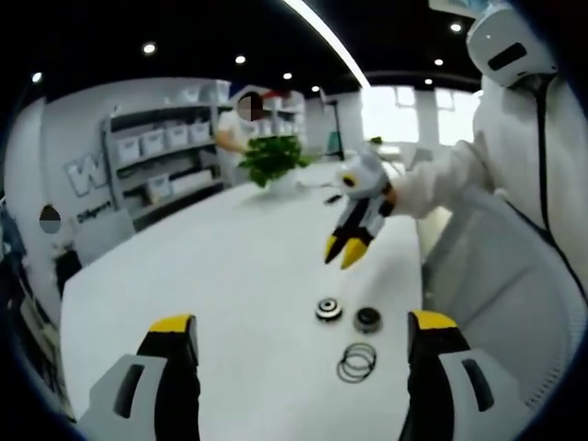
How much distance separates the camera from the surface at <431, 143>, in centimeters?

375.5 cm

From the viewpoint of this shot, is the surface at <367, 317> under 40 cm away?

yes

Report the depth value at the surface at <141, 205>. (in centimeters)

192.1 cm

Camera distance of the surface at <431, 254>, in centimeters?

34.2 cm

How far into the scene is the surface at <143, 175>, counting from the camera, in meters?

1.907 m

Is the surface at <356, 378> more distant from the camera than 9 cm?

yes

